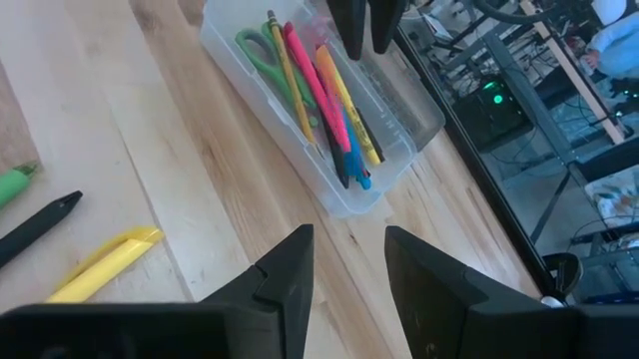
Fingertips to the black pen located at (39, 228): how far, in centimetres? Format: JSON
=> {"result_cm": 15.6}
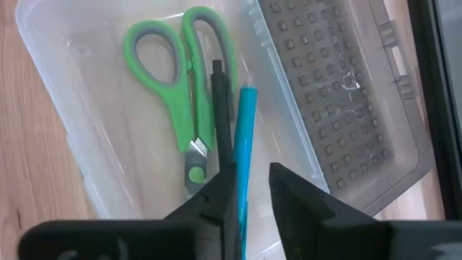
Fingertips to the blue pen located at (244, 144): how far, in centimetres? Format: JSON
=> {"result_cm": 5.7}
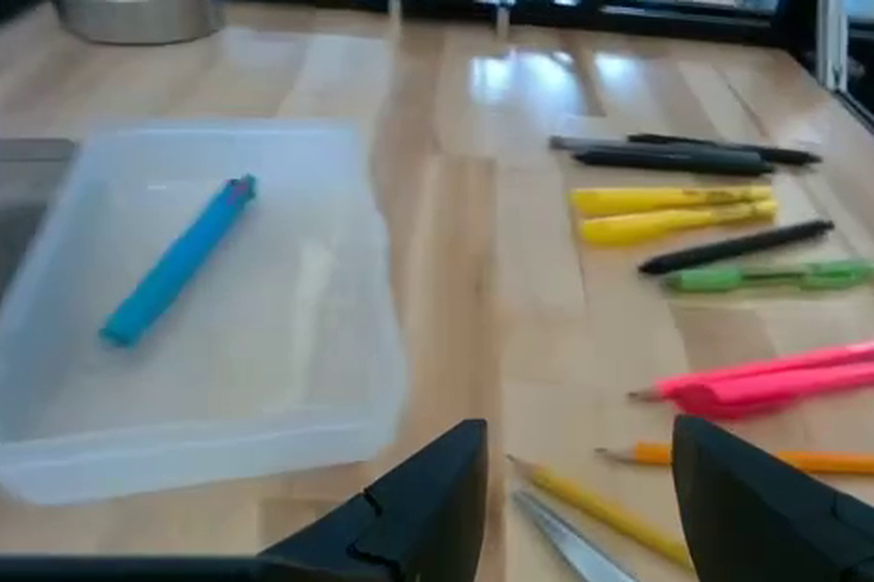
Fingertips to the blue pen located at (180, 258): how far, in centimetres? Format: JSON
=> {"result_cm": 24.0}
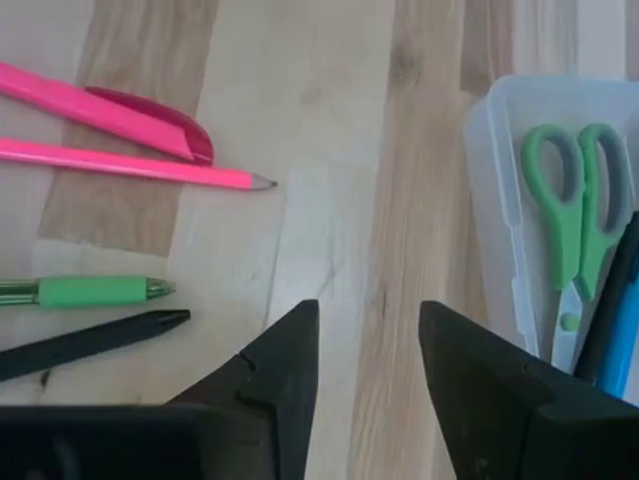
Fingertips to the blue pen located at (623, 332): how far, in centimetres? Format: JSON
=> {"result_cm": 19.3}
